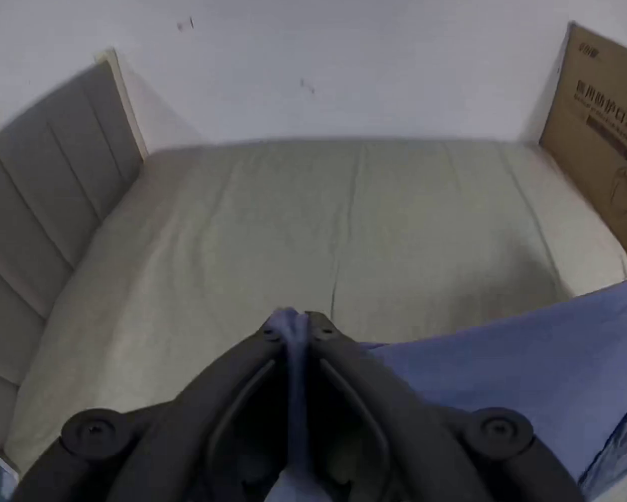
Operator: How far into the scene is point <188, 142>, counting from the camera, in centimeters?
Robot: That's 84.4cm.
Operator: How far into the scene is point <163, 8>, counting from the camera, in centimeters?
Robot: That's 50.4cm.
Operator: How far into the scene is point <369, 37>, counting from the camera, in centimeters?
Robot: That's 61.4cm.
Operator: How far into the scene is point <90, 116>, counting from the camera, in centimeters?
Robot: That's 52.8cm.
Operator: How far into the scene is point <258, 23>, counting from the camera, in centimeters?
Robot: That's 57.6cm.
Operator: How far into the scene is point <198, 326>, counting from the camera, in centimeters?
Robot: That's 45.7cm.
